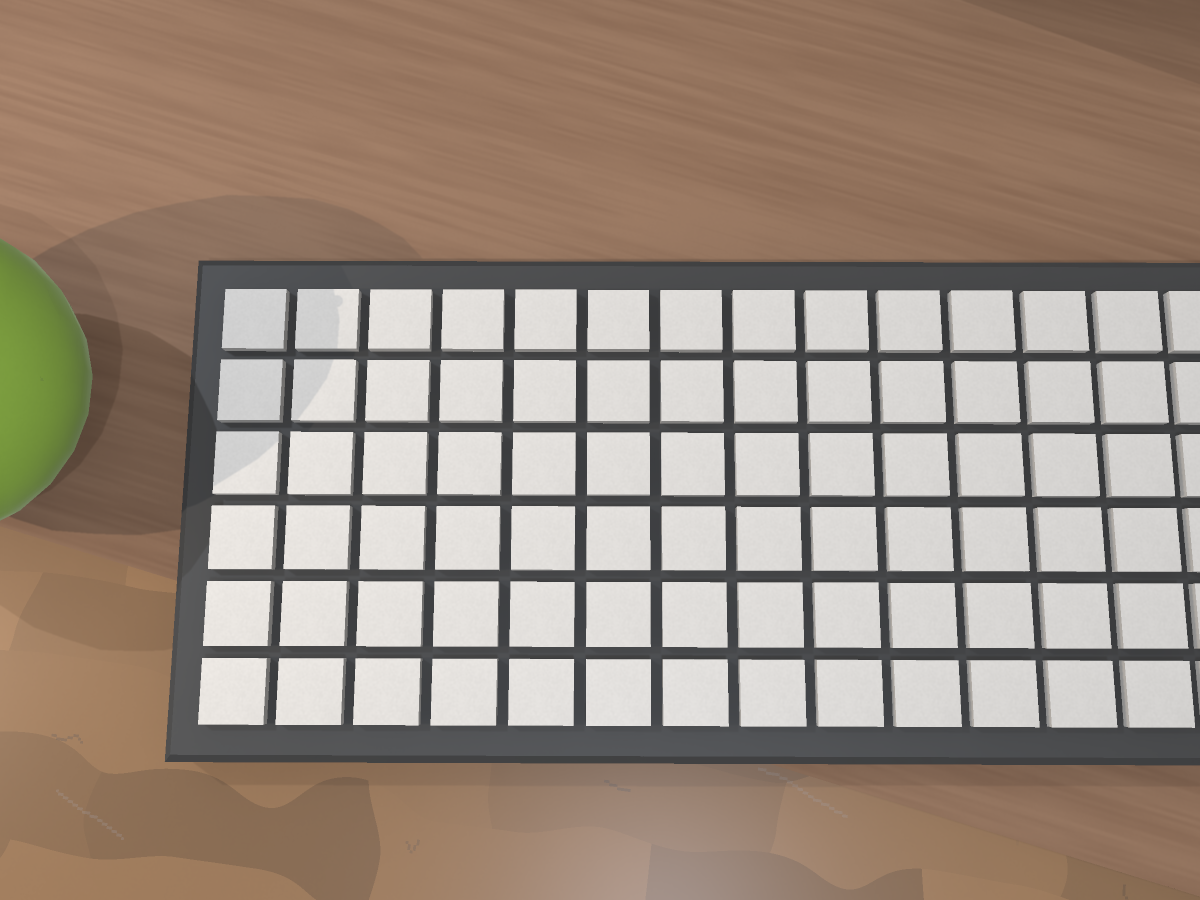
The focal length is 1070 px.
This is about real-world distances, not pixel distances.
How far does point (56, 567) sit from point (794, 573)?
19.5 cm

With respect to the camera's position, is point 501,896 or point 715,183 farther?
point 715,183

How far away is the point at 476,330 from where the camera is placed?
27.9cm

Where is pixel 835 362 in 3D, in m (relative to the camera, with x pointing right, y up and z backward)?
(0.061, 0.023, -0.278)

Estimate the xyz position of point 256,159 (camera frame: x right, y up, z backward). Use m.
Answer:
(-0.098, 0.083, -0.305)

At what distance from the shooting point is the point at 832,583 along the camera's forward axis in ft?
0.880

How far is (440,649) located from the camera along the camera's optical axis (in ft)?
0.882

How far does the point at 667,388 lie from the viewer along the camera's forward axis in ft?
0.908

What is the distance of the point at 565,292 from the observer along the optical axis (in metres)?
0.281

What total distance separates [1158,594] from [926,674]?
62mm

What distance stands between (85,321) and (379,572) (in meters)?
0.112

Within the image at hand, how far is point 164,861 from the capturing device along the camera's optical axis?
27.5 cm

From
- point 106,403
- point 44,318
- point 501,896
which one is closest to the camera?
point 44,318

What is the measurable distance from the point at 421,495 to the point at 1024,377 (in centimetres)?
16.0

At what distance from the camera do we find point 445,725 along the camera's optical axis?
0.872 ft

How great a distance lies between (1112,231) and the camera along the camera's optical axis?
0.301 meters

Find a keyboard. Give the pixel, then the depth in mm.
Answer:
(690, 514), 271 mm
